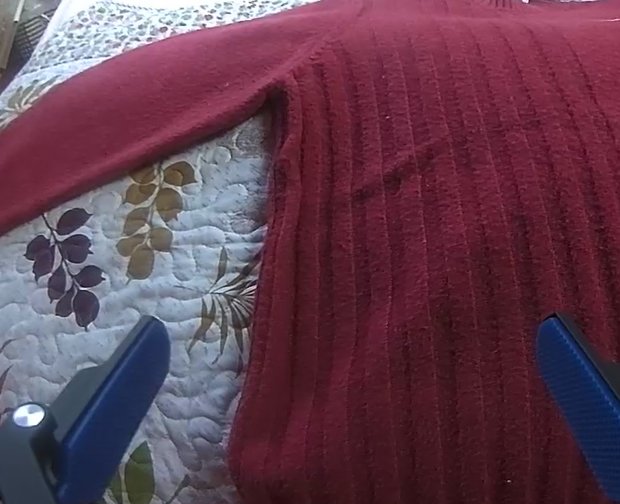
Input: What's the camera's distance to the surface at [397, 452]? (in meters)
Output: I'd estimate 0.233 meters.
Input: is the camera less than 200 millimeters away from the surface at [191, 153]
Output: Nope.
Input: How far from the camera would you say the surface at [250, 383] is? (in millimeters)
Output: 267 millimeters or so.
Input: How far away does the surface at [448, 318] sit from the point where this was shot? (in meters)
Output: Its depth is about 0.243 meters.
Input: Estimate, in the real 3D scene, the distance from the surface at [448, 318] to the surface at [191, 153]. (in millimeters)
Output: The distance is about 220 millimeters.
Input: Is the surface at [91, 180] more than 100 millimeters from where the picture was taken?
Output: Yep.
